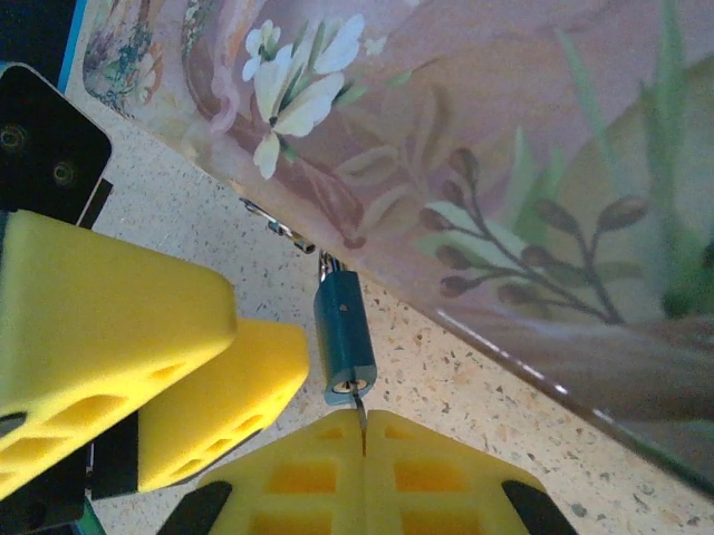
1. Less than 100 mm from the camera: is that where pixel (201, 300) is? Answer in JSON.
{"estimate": true}
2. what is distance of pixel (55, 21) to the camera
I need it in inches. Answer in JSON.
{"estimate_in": 19.7}
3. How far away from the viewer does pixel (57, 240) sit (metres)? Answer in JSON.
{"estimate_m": 0.071}
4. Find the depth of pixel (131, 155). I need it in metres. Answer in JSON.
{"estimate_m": 0.334}
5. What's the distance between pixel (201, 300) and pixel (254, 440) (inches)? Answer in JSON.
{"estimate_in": 5.7}
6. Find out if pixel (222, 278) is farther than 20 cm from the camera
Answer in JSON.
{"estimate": false}
